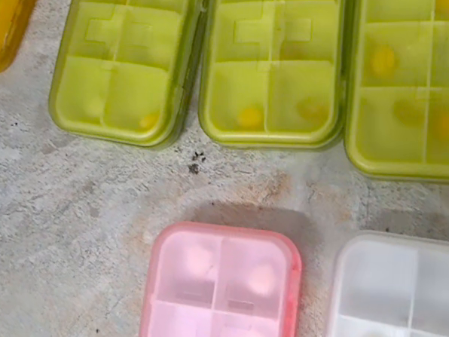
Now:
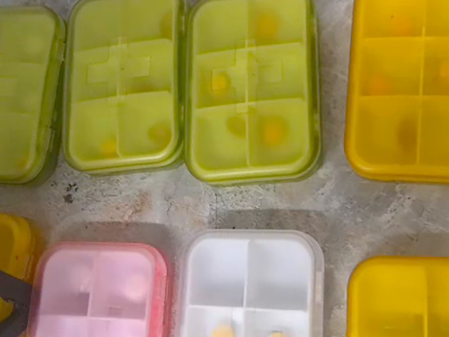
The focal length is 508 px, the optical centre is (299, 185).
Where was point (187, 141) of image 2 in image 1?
[347, 123]
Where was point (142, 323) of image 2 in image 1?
[273, 323]
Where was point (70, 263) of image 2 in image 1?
[191, 245]
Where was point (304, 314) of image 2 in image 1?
out of view
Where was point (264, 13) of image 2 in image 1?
out of view
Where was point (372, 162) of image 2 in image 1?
out of view
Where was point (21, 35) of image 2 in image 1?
out of view
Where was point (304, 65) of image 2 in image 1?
out of view
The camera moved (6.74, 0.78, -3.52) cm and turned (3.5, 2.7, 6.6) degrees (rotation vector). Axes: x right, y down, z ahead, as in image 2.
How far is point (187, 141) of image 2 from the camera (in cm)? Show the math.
Match in image 1: (347, 123)
Lens distortion: small
Without the rotation = (347, 123) rotated by (-3.5, -2.7, -6.6) degrees = (317, 151)
Parallax in x = 317 - 187 = 130 px
Pixels from centre = 317 - 299 = 18 px
Depth = (focal length · move right - pixels from centre · move ahead) / parallax = (508 · 6.74 - 18 · (-3.52)) / 130 = (3423.92 - (-63.36)) / 130 = 3487.28 / 130 = 26.8 cm
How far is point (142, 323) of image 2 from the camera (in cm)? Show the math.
Match in image 1: (273, 323)
Lens distortion: small, but non-square pixels can throw off triangulation
Depth ≈ 25.7 cm
